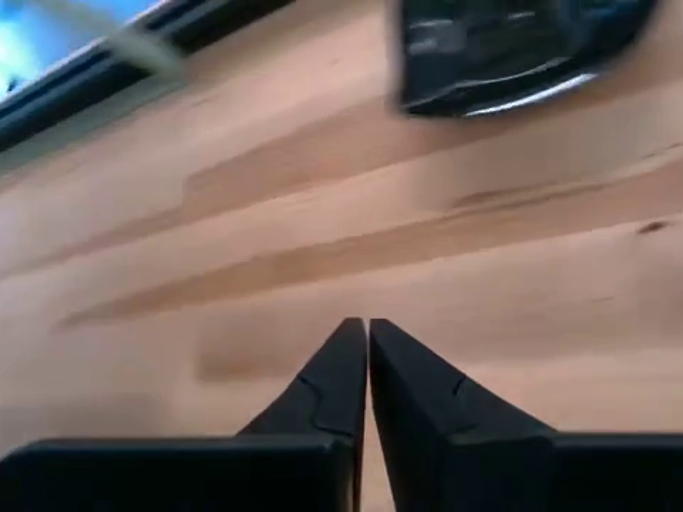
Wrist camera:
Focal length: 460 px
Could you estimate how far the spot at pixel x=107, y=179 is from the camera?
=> Approx. 29.7 centimetres.
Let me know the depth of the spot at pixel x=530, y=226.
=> Approx. 18.1 centimetres.
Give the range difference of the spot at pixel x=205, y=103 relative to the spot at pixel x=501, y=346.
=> Approx. 8.2 centimetres.
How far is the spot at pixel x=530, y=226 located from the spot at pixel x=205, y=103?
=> Approx. 19.0 centimetres.
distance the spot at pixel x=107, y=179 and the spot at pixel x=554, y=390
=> Approx. 28.2 centimetres.
